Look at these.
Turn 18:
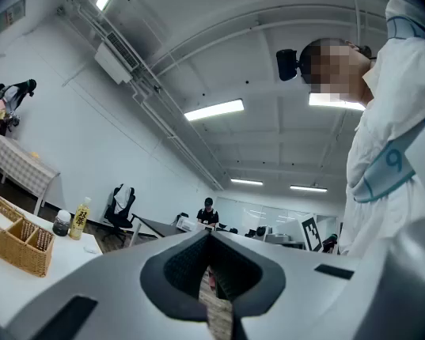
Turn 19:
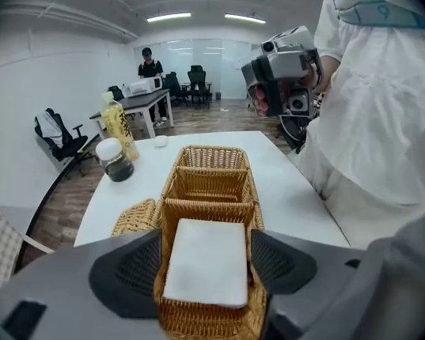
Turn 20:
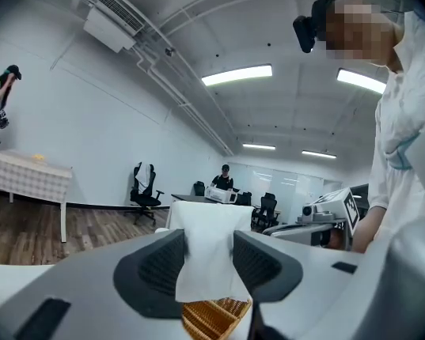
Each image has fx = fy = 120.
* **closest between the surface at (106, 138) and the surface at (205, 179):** The surface at (106, 138).
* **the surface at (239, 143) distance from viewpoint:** 5.92 m.
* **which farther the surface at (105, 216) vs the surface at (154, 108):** The surface at (154, 108).
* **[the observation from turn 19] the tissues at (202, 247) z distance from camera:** 0.13 m.
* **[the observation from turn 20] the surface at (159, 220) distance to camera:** 2.39 m.
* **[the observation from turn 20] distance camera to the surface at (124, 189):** 2.16 m.
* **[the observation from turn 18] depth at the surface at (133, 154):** 2.57 m.
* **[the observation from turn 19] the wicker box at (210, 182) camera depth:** 0.22 m.
